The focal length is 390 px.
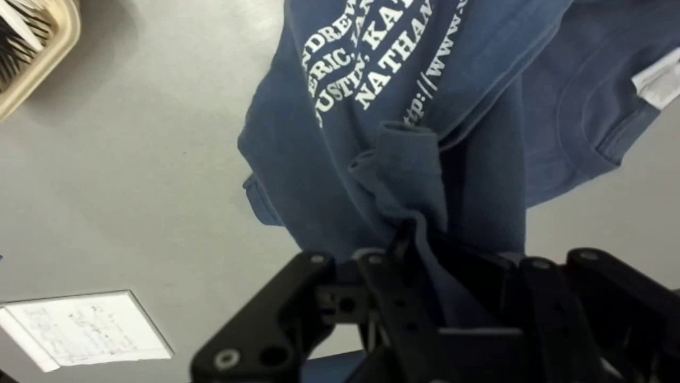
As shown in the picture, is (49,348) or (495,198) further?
(49,348)

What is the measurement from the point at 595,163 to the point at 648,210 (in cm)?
9.3

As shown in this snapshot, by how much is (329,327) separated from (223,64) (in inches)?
10.40

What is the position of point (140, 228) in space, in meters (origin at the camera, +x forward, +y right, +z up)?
(0.424, -0.219, -0.040)

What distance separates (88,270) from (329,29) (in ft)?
1.48

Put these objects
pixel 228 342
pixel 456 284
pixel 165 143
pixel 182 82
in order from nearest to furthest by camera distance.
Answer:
pixel 228 342 → pixel 456 284 → pixel 182 82 → pixel 165 143

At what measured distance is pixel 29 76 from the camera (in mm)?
288

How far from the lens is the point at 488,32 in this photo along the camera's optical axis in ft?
0.51

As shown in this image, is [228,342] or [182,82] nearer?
[228,342]

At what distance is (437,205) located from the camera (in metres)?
0.15

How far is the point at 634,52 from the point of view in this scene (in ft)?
0.92

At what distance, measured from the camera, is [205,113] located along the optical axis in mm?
345

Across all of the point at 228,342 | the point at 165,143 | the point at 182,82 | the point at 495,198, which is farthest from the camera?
the point at 165,143

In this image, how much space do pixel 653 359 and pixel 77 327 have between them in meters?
0.63

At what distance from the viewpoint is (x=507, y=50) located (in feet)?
0.50

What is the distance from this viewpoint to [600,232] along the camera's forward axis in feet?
1.26

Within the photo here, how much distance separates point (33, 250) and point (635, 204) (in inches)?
25.30

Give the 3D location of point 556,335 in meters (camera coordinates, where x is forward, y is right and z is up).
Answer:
(0.083, 0.046, -0.031)

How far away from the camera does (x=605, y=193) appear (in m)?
0.36

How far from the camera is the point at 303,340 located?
0.10 metres

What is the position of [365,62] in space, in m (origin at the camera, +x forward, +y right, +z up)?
(0.171, 0.010, 0.057)

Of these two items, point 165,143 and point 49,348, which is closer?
point 165,143

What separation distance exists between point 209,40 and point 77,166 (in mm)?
199
